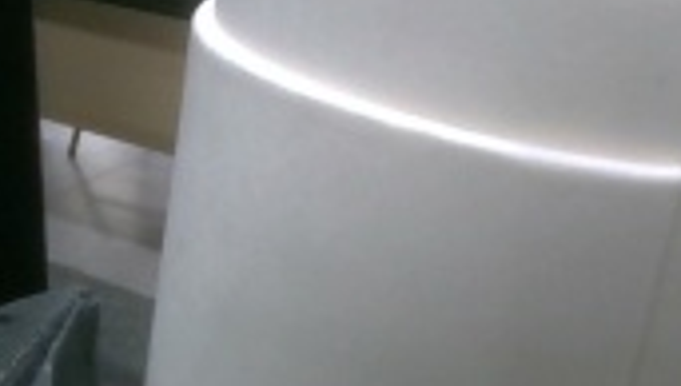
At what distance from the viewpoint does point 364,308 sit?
0.05m

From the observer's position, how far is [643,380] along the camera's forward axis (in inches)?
2.01

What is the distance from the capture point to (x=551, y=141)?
4.8 cm

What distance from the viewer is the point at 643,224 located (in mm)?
51

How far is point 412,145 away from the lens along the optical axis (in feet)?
0.17

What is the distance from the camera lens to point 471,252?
1.97 inches

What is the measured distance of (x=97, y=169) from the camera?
261.6 cm
